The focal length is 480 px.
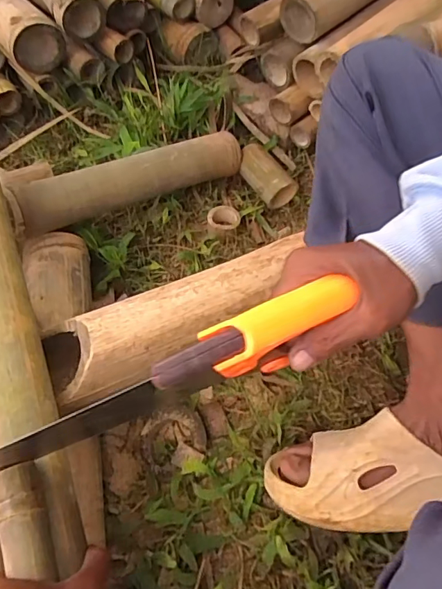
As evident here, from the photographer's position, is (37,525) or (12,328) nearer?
(37,525)

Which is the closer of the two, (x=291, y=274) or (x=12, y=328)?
(x=291, y=274)

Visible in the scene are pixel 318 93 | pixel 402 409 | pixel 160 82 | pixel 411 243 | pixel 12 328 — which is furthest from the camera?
pixel 160 82

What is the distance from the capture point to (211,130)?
819mm

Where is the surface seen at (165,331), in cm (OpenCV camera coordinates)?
(-5.8, 3.3, 49.2)

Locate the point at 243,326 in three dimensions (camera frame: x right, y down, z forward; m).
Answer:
(0.013, 0.018, 0.325)

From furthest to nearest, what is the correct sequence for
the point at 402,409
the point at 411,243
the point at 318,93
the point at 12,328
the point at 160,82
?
the point at 160,82, the point at 318,93, the point at 402,409, the point at 12,328, the point at 411,243

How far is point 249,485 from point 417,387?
0.209 meters

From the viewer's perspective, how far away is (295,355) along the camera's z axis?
0.343 metres

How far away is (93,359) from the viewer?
0.471 m

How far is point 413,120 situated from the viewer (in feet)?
1.569

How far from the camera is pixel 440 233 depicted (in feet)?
1.100

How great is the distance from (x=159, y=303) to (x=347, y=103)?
28.4 cm

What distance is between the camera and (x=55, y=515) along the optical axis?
1.315ft

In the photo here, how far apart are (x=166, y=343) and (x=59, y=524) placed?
0.179 m

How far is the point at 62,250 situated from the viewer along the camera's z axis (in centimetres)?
62.6

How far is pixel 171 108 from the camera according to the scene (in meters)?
0.766

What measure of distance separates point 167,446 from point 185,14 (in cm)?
75.9

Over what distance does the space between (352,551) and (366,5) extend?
71.1 cm

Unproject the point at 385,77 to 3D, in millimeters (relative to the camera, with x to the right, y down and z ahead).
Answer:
(167, -225, 480)

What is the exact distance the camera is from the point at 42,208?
23.75 inches

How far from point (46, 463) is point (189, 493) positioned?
7.83 inches
